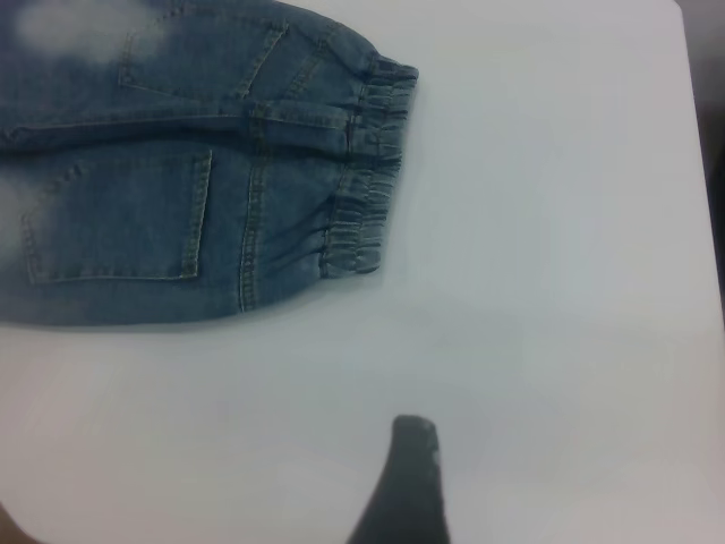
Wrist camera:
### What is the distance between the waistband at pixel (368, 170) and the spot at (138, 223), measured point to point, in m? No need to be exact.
About 0.17 m.

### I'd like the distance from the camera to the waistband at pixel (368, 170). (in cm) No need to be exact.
About 50 cm.

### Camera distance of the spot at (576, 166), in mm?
About 517 mm.

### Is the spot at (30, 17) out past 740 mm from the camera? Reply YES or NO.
NO.

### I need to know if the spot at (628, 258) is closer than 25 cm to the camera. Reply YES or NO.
NO.

